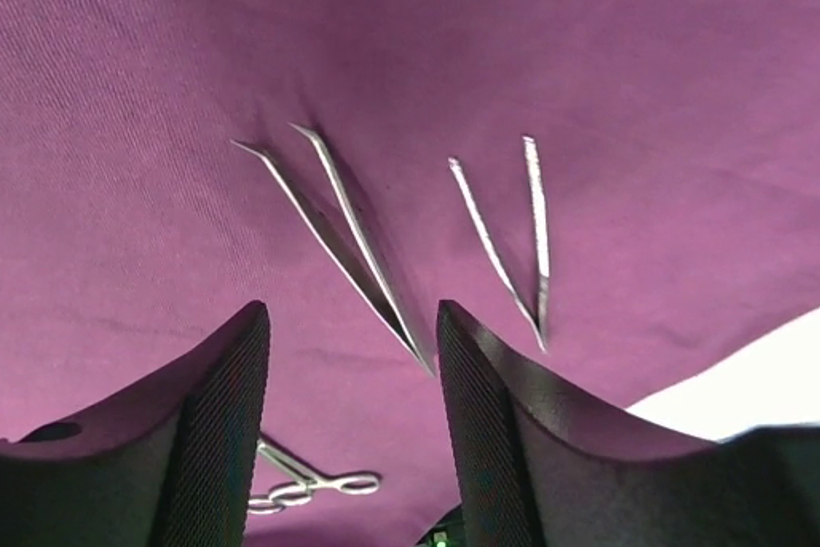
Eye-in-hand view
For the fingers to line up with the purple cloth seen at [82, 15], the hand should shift 4.3 centimeters left.
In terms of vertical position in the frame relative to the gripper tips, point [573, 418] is further down.
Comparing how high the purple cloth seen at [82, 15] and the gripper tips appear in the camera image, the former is higher.
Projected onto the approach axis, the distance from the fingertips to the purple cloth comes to 0.7 centimeters.
